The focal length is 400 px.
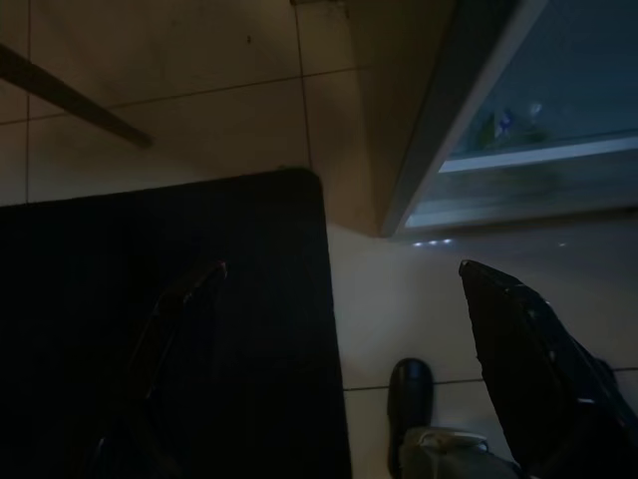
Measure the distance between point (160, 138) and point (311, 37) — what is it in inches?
14.11

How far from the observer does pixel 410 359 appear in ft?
2.097

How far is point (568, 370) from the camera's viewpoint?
68 mm

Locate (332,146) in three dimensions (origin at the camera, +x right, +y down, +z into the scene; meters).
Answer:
(0.021, -0.169, 0.731)

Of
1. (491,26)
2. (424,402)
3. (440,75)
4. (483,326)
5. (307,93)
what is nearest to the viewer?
(483,326)

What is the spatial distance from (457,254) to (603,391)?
24.74 inches

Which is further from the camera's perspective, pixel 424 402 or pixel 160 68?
pixel 160 68

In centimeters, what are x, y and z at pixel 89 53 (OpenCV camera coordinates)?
(-49.2, -39.3, 84.3)

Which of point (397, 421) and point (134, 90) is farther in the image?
point (134, 90)

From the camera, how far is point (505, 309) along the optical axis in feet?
0.280

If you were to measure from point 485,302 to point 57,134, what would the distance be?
0.954 meters

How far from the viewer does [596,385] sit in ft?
0.217

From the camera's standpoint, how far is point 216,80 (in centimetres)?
80.4

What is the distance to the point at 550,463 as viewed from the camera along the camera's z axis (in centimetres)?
7.3

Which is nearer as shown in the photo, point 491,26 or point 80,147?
point 491,26

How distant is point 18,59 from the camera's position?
1.735 feet

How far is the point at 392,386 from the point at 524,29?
57.9 centimetres

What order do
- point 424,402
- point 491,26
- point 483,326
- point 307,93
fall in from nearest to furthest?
point 483,326, point 491,26, point 424,402, point 307,93

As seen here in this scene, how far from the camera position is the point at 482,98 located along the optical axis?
0.697 ft

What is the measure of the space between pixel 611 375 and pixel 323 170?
568mm

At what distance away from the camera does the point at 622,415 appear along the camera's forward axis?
0.063 meters

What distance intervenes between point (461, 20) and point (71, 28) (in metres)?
0.994

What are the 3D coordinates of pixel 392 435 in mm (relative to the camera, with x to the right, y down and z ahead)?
(112, 308, 625)
